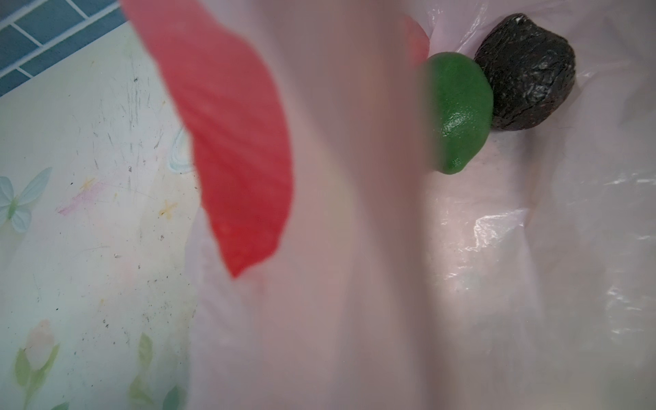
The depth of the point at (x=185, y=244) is 9.3 inches.
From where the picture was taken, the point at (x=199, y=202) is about 9.7 inches away.
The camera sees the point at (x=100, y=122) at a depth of 12.1 inches.
